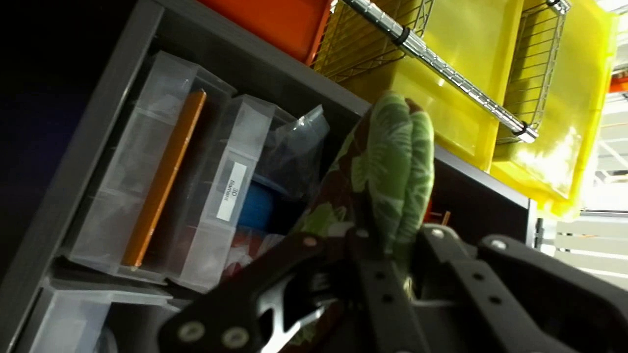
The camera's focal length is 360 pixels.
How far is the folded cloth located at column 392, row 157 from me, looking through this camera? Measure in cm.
13.1
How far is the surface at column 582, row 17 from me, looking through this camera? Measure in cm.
89.2
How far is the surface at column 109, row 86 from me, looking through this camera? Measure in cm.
34.2
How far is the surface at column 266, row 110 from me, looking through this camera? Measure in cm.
51.2
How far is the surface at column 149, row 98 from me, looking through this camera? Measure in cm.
44.1
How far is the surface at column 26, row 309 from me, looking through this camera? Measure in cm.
29.5
